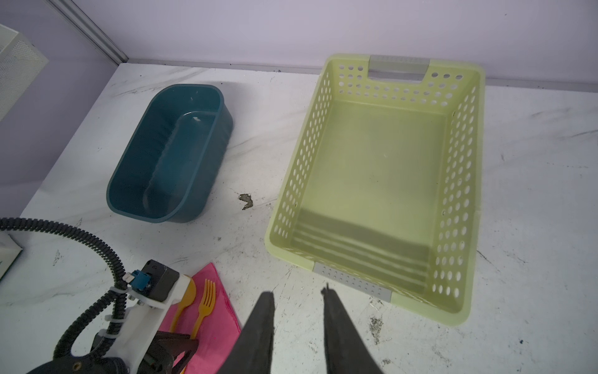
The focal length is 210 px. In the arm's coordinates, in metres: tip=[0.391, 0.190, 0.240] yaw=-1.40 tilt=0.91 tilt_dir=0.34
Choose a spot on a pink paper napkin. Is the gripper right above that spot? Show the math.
Pink paper napkin: pixel (220, 323)
Going straight down, the gripper lands at: (328, 288)
Error right in the picture ≈ -0.157 m
Error up in the picture ≈ -0.042 m
Picture right, in the arm's axes = (cos(yaw), sin(yaw)) = (cos(-1.40), sin(-1.40)) = (0.170, -0.985)
Picture up, in the arm's axes = (-sin(yaw), cos(yaw)) = (0.985, 0.170)
Move = error right · picture right + error up · picture up = -0.157 · (0.170, -0.985) + (-0.042) · (0.985, 0.170) = (-0.068, 0.148) m
Goal = tip + move = (0.391, 0.190) + (-0.068, 0.148) = (0.323, 0.338) m
Length of the move = √((-0.068)² + 0.148²) = 0.163 m
Lined up (within 0.02 m)? 0.163 ≥ 0.02, so no
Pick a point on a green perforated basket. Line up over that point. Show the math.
Green perforated basket: pixel (301, 162)
Going straight down, the gripper lands at: (328, 288)
Error right in the picture ≈ -0.023 m
Error up in the picture ≈ 0.155 m
Picture right, in the arm's axes = (cos(yaw), sin(yaw)) = (cos(-1.40), sin(-1.40)) = (0.170, -0.985)
Picture up, in the arm's axes = (-sin(yaw), cos(yaw)) = (0.985, 0.170)
Move = error right · picture right + error up · picture up = -0.023 · (0.170, -0.985) + 0.155 · (0.985, 0.170) = (0.149, 0.049) m
Goal = tip + move = (0.391, 0.190) + (0.149, 0.049) = (0.540, 0.239) m
Length of the move = √(0.149² + 0.049²) = 0.157 m
Lined up before the move (within 0.02 m)? 0.157 ≥ 0.02, so no
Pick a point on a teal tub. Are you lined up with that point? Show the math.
Teal tub: pixel (130, 155)
Going straight down, the gripper lands at: (328, 288)
Error right in the picture ≈ -0.335 m
Error up in the picture ≈ 0.205 m
Picture right, in the arm's axes = (cos(yaw), sin(yaw)) = (cos(-1.40), sin(-1.40)) = (0.170, -0.985)
Picture up, in the arm's axes = (-sin(yaw), cos(yaw)) = (0.985, 0.170)
Move = error right · picture right + error up · picture up = -0.335 · (0.170, -0.985) + 0.205 · (0.985, 0.170) = (0.145, 0.365) m
Goal = tip + move = (0.391, 0.190) + (0.145, 0.365) = (0.536, 0.555) m
Length of the move = √(0.145² + 0.365²) = 0.393 m
Lined up (within 0.02 m)? 0.393 ≥ 0.02, so no
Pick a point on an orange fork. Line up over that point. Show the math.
Orange fork: pixel (207, 301)
Going straight down, the gripper lands at: (328, 288)
Error right in the picture ≈ -0.181 m
Error up in the picture ≈ -0.015 m
Picture right, in the arm's axes = (cos(yaw), sin(yaw)) = (cos(-1.40), sin(-1.40)) = (0.170, -0.985)
Picture up, in the arm's axes = (-sin(yaw), cos(yaw)) = (0.985, 0.170)
Move = error right · picture right + error up · picture up = -0.181 · (0.170, -0.985) + (-0.015) · (0.985, 0.170) = (-0.046, 0.176) m
Goal = tip + move = (0.391, 0.190) + (-0.046, 0.176) = (0.345, 0.366) m
Length of the move = √((-0.046)² + 0.176²) = 0.182 m
Lined up before the move (within 0.02 m)? 0.182 ≥ 0.02, so no
